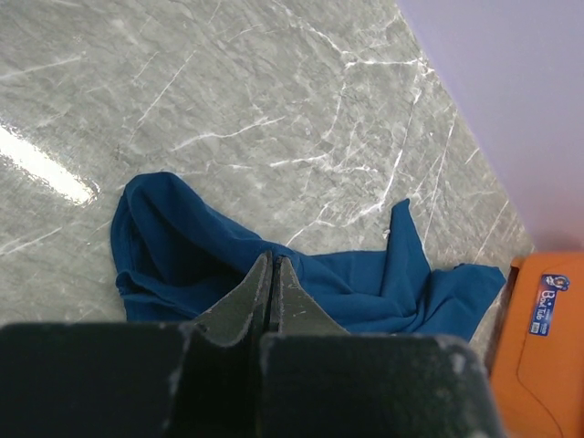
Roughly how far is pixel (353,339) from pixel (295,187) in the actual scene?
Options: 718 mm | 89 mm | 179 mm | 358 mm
358 mm

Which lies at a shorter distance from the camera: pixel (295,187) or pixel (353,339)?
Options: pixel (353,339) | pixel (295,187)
pixel (353,339)

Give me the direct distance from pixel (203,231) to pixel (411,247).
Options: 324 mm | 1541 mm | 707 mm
324 mm

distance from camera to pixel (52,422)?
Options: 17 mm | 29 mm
29 mm

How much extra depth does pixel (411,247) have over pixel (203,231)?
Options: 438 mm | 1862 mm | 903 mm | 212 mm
212 mm

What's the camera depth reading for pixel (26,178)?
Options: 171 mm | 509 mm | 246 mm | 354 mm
246 mm

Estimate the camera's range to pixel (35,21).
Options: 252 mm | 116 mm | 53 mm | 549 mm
252 mm

